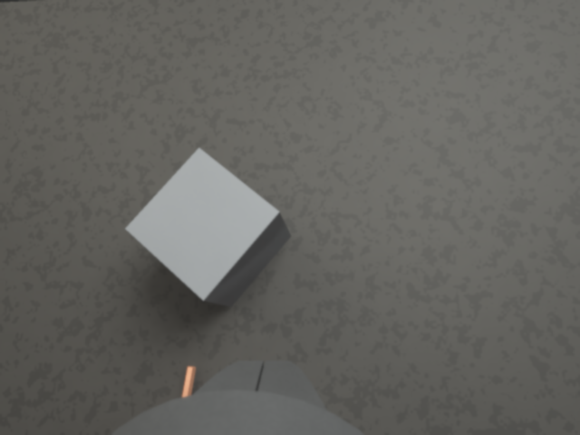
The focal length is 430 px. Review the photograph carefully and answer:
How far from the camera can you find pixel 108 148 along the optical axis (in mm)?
220

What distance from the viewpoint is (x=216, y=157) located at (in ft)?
0.697

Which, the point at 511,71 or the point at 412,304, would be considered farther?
the point at 511,71

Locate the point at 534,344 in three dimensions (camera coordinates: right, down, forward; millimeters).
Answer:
(100, 52, 176)

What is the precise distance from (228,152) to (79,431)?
0.464 feet

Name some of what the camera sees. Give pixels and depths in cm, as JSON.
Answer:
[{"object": "cube", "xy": [210, 230], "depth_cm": 15.9}]

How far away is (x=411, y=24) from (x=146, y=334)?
20.0cm

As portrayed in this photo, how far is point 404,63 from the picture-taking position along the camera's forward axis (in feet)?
0.704

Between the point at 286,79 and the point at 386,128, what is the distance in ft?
0.186

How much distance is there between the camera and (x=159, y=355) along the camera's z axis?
19.1 cm

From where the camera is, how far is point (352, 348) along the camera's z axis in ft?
0.600

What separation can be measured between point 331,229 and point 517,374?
0.096m

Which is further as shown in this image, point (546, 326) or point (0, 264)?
point (0, 264)

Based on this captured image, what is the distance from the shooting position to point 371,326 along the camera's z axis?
0.604ft

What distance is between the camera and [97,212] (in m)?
0.212

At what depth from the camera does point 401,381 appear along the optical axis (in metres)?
0.177

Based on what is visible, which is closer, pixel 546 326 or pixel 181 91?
pixel 546 326

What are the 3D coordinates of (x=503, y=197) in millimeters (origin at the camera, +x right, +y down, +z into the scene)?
(95, -9, 192)
